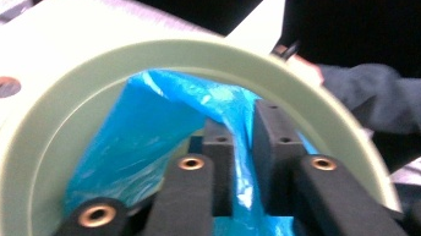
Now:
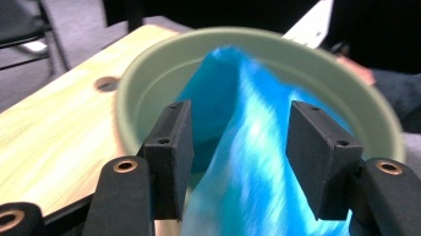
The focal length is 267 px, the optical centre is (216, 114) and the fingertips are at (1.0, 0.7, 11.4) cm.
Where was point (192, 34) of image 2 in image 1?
[117, 48]
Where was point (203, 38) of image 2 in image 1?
[130, 50]
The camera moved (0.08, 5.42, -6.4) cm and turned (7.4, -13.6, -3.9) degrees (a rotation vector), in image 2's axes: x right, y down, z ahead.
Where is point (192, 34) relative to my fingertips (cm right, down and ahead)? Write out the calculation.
Match in image 1: (117, 48)
Lens distortion: small
Corrected for the turn = (117, 48) rotated by (-7.4, 13.6, 3.9) degrees = (189, 82)
Shift in y = 82 - 34 = 48 px
Pixels from centre = 82 - 114 = -32 px
Depth = (focal length * move down - pixels from centre * move ahead) / shift = (267 * 5.42 - (-32) * (-6.4)) / 48 = (1447.14 - 204.8) / 48 = 1242.34 / 48 = 25.9 cm
Right of the camera = (x - centre x) * depth / focal length = (192 - 216) * 25.9 / 267 = -2.3 cm
Down from the camera = (y - centre y) * depth / focal length = (34 - 114) * 25.9 / 267 = -7.8 cm
Offset = (right, down, depth) - fingertips = (-2.3, -7.8, 25.9) - (1.0, 0.7, 11.4) = (-3.3, -8.5, 14.5) cm
Would closing now pinch that exact spot? no
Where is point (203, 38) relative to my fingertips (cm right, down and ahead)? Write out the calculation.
Match in image 1: (130, 50)
Lens distortion: small
Corrected for the turn = (130, 50) rotated by (-7.4, 13.6, 3.9) degrees = (200, 84)
Shift in y = 84 - 38 = 46 px
Pixels from centre = 84 - 114 = -30 px
Depth = (focal length * move down - pixels from centre * move ahead) / shift = (267 * 5.42 - (-30) * (-6.4)) / 46 = (1447.14 - 192) / 46 = 1255.14 / 46 = 27.3 cm
Right of the camera = (x - centre x) * depth / focal length = (203 - 216) * 27.3 / 267 = -1.3 cm
Down from the camera = (y - centre y) * depth / focal length = (38 - 114) * 27.3 / 267 = -7.8 cm
Offset = (right, down, depth) - fingertips = (-1.3, -7.8, 27.3) - (1.0, 0.7, 11.4) = (-2.3, -8.5, 15.9) cm
Would closing now pinch that exact spot? no
